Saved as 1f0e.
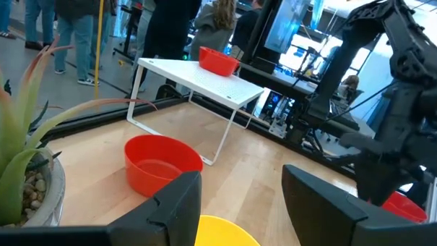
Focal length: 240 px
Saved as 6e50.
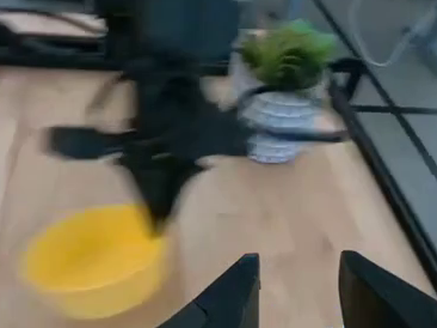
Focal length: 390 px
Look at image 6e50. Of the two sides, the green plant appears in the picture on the right.
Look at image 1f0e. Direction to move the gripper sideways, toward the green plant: left.
